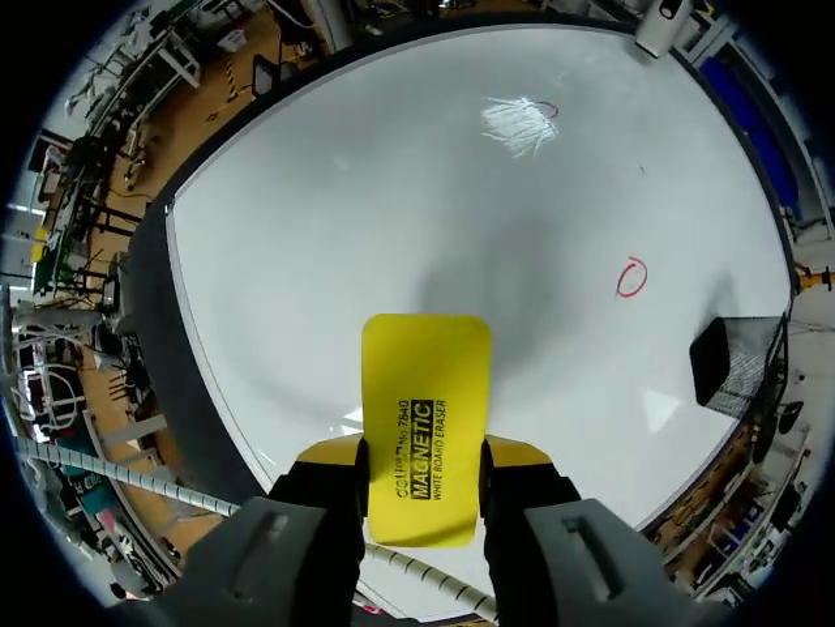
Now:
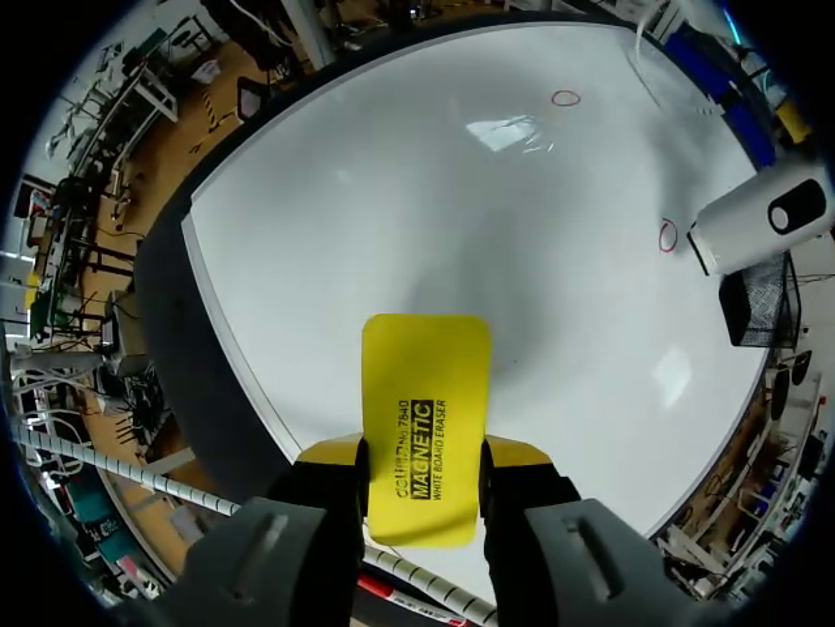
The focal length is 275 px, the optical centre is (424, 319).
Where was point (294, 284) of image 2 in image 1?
[240, 292]
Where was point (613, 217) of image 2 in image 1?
[561, 252]
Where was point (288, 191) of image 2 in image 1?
[245, 204]
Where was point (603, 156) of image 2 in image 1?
[568, 179]
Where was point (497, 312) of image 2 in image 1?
hidden
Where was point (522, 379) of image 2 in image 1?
hidden
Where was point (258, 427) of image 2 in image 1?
[211, 407]
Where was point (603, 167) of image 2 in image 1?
[564, 193]
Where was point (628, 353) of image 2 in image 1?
[547, 403]
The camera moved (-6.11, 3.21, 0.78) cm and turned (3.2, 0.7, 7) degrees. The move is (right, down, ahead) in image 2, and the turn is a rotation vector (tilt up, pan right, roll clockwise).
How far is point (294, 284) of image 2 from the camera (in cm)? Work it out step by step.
In image 1: (240, 292)
Lens distortion: too large to triangulate
Depth ≈ 17.9 cm
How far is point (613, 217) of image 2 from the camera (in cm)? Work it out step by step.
In image 1: (561, 252)
Lens distortion: too large to triangulate
Depth ≈ 16.9 cm
